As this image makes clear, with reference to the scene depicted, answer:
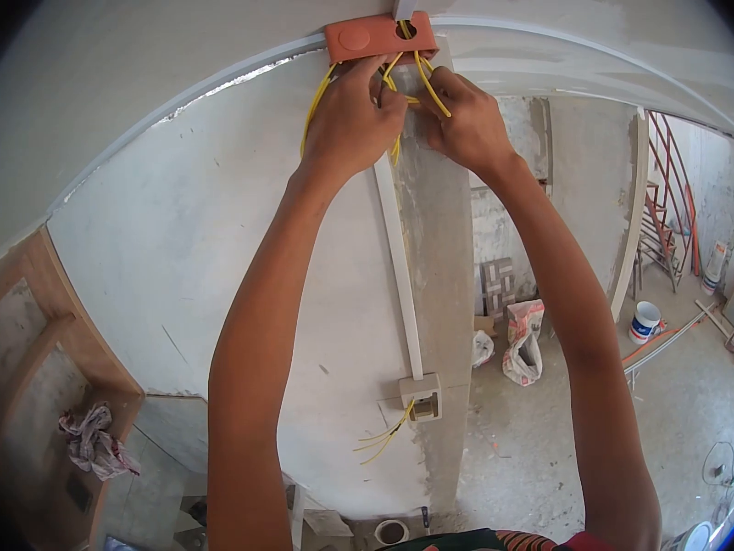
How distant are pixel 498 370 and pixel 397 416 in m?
1.90

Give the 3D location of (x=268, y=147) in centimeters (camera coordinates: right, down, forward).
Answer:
(-12.2, -15.8, 30.8)

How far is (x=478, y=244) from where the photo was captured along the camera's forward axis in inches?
99.14

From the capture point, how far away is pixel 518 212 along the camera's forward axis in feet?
0.85

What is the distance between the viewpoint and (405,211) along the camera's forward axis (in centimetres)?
35.5

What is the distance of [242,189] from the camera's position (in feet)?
1.10

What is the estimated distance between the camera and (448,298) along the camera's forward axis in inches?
16.87

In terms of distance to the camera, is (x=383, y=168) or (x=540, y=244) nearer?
(x=540, y=244)

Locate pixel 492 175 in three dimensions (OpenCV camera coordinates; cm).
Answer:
(13.0, -10.5, 26.2)

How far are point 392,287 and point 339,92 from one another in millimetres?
279

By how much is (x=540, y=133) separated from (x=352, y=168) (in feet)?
8.66

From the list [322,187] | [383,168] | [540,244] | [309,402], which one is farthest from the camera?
[309,402]

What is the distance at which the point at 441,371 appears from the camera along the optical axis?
520 millimetres

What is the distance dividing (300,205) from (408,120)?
18.6 centimetres

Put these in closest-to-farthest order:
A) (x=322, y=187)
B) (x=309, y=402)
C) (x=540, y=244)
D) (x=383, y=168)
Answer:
(x=322, y=187) < (x=540, y=244) < (x=383, y=168) < (x=309, y=402)

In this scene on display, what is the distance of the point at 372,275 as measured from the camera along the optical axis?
400mm

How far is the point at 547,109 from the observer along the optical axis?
1847 millimetres

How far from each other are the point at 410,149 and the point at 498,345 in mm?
2484

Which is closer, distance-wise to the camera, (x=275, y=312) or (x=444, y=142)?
(x=275, y=312)

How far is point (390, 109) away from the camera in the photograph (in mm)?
201

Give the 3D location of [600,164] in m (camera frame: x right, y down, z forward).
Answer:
(1.638, -0.801, 1.361)

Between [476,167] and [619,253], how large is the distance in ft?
6.65
